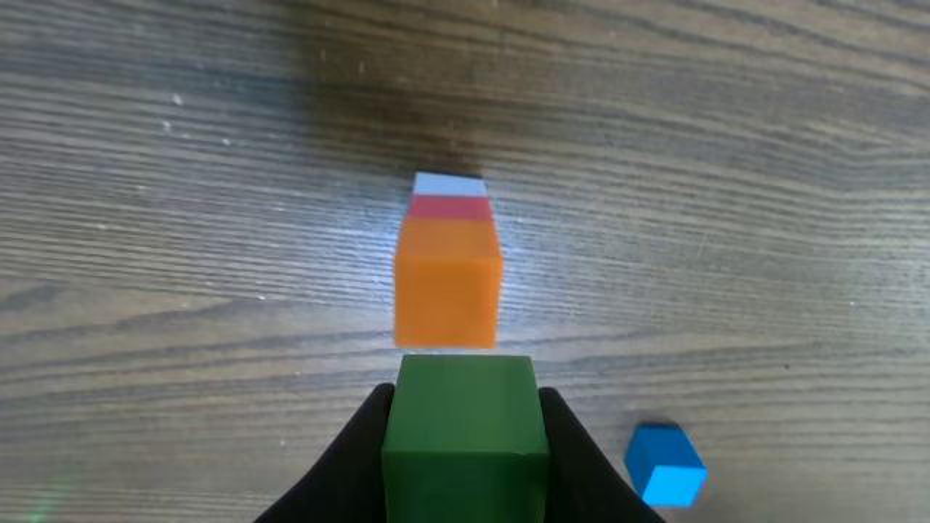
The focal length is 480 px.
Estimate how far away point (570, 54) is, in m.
0.17
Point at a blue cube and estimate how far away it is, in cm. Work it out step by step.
Position in the image: (663, 462)
Endpoints: (627, 466), (704, 466)
Span in the image = 704 - 627 = 77 px
Real span ~ 3.6 cm
Distance from the camera = focal length * real span / span in the image = 480 * 3.6 / 77 = 22.4 cm
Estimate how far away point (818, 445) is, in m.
0.25
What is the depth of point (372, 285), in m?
0.20
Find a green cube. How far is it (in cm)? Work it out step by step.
Position in the image: (467, 443)
Endpoints: (385, 438), (545, 438)
Span in the image = 545 - 385 = 160 px
Real span ~ 2.7 cm
Distance from the camera = focal length * real span / span in the image = 480 * 2.7 / 160 = 8.1 cm
